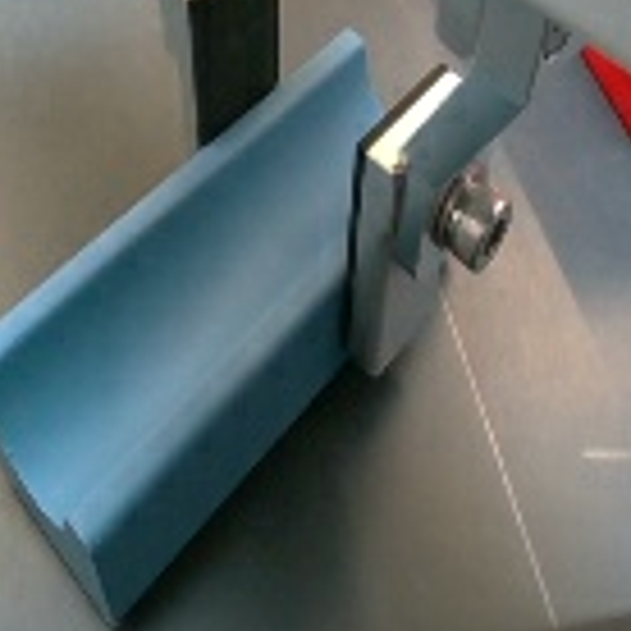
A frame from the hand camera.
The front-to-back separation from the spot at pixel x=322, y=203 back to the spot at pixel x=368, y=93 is 2.2 cm.
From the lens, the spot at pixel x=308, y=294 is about 12.3 cm away.
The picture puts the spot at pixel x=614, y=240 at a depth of 17.2 cm.
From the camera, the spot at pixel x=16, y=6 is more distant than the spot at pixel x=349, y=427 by 6.9 cm.
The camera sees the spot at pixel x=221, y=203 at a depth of 13.2 cm.
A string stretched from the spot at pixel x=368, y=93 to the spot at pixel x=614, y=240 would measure 6.4 cm.
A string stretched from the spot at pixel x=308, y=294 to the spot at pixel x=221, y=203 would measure 2.3 cm.
